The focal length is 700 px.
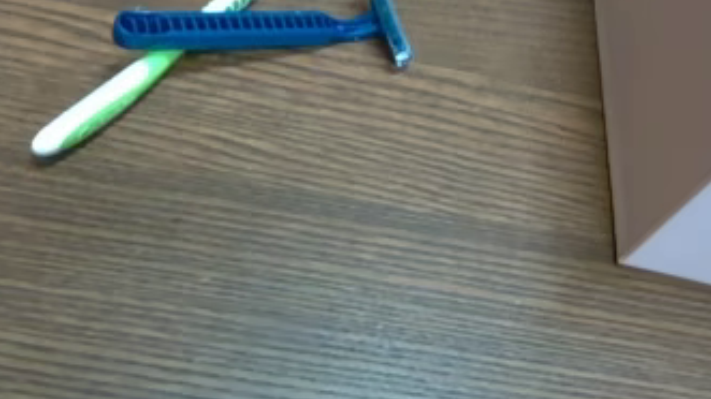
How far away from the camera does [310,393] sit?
19.7 centimetres

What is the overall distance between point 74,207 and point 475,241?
0.133m

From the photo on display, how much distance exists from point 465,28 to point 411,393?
16.9cm

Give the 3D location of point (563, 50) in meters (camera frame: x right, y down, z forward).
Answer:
(0.090, -0.064, 0.315)

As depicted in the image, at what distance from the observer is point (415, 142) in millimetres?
262

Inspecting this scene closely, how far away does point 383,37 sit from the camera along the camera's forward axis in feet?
0.958

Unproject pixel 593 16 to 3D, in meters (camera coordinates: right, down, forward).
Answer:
(0.109, -0.084, 0.334)

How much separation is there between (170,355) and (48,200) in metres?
0.064

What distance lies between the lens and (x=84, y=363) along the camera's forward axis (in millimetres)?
186

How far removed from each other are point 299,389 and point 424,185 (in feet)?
0.296

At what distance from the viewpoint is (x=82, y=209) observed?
0.703ft

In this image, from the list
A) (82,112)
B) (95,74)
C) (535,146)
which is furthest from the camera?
(535,146)

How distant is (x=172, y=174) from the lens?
0.230 meters

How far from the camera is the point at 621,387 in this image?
22.2 cm

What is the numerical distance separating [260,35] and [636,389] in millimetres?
177

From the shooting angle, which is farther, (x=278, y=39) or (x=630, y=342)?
(x=278, y=39)

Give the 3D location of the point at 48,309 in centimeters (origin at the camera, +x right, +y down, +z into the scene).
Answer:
(-8.8, 3.1, 19.3)

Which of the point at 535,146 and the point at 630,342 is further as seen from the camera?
the point at 535,146

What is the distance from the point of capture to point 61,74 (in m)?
0.243

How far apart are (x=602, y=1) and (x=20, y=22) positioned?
0.247 metres

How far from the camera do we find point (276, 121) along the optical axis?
0.253m

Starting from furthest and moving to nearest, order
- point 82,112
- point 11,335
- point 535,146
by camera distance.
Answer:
point 535,146
point 82,112
point 11,335

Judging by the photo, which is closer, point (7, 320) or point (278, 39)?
point (7, 320)
